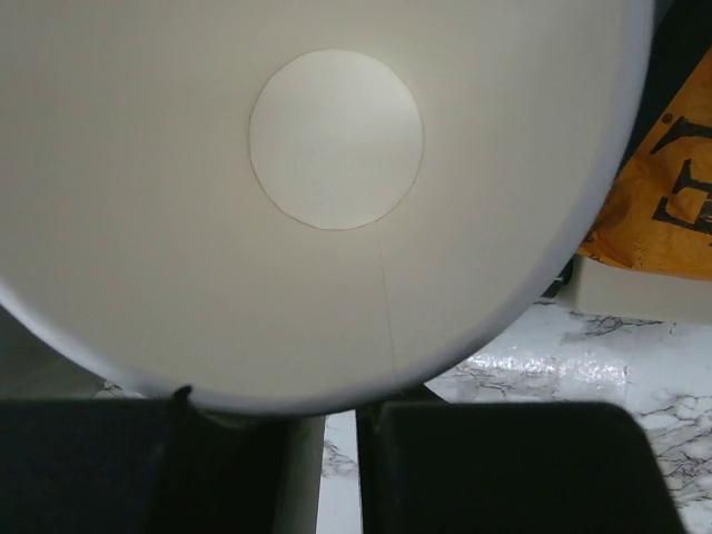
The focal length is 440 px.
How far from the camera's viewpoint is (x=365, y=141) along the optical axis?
14.6 cm

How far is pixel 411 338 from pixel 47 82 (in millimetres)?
69

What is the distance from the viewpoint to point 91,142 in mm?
74

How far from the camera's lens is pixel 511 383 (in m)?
0.224

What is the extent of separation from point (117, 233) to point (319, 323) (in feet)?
0.119

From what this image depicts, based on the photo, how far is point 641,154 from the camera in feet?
0.511

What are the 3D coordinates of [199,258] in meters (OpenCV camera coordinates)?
(-0.030, -0.003, 0.081)

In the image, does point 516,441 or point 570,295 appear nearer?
point 516,441

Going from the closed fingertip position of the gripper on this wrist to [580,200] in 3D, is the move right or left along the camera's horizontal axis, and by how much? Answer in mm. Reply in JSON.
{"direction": "right", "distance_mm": 34}

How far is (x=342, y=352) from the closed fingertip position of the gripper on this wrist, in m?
0.086

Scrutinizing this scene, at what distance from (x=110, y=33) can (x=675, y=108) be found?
16.7 centimetres

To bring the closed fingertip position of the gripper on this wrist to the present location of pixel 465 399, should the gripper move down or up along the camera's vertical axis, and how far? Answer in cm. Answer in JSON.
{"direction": "down", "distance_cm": 4.8}

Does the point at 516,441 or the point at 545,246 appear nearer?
the point at 516,441

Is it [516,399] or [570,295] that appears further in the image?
[516,399]

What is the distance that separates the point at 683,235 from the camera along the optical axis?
150mm

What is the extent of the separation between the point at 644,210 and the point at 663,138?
0.025m

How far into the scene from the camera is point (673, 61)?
110 millimetres

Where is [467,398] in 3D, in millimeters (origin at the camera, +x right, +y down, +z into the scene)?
(57, 66, 226)

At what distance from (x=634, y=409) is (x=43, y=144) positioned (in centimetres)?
26.6

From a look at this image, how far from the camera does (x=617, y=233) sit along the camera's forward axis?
6.33 inches

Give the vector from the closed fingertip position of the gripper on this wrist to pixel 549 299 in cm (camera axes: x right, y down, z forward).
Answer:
(10.1, -0.5, 6.6)

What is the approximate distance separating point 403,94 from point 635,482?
0.133 meters

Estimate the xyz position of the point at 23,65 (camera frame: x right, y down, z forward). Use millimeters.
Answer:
(-50, -31, 64)

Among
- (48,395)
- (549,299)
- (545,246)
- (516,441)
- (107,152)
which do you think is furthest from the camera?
(549,299)

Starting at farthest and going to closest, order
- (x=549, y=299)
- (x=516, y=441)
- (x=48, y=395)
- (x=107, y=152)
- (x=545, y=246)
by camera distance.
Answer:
(x=549, y=299) → (x=48, y=395) → (x=107, y=152) → (x=545, y=246) → (x=516, y=441)

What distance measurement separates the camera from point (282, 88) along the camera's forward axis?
5.60 inches

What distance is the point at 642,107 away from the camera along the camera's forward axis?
4.76 inches
